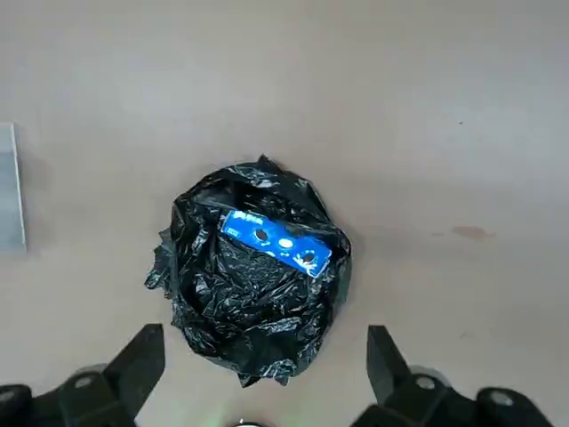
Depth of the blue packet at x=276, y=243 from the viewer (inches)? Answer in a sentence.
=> The image puts the blue packet at x=276, y=243 at a depth of 21.8 inches.
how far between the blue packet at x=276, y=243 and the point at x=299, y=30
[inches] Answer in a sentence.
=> The actual distance between the blue packet at x=276, y=243 and the point at x=299, y=30 is close to 13.3 inches.
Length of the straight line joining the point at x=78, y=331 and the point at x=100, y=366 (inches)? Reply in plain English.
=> Straight-line distance, the point at x=78, y=331 to the point at x=100, y=366: 3.3 inches.
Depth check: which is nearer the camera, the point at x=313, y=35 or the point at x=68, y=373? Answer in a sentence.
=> Of the point at x=313, y=35 and the point at x=68, y=373, the one in front from the camera's view is the point at x=313, y=35.
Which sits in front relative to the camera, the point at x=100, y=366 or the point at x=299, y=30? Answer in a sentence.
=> Weighing the point at x=100, y=366 against the point at x=299, y=30 for camera distance, the nearer is the point at x=299, y=30.
